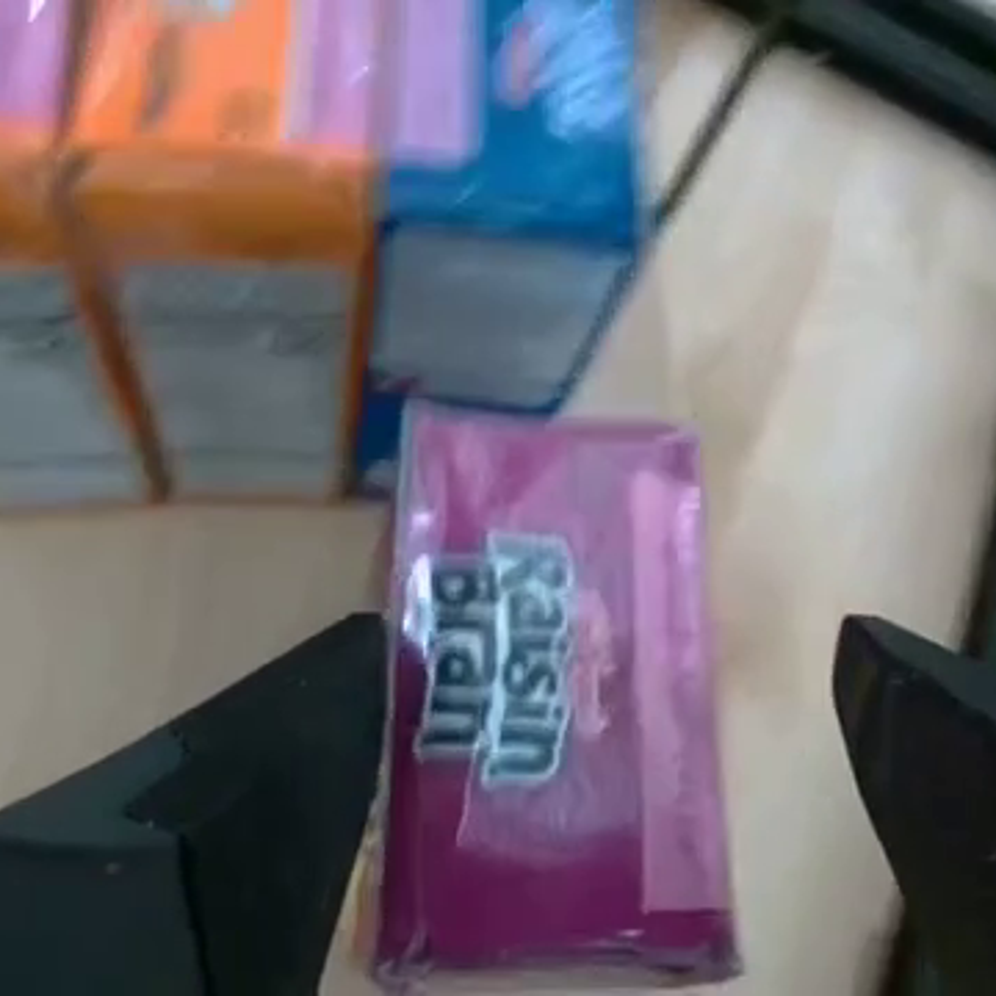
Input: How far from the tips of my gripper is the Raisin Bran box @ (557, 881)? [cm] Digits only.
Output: 2.7
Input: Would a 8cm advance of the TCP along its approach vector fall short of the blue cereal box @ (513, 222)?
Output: no
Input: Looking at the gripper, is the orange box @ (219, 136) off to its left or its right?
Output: left
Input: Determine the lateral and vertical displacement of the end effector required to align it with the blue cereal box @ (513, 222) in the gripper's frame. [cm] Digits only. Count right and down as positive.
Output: (-1.3, -4.8)
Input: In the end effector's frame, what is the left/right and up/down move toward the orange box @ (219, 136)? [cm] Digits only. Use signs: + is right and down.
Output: (-5.4, -6.0)
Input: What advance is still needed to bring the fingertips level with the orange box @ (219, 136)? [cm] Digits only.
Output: 4.1
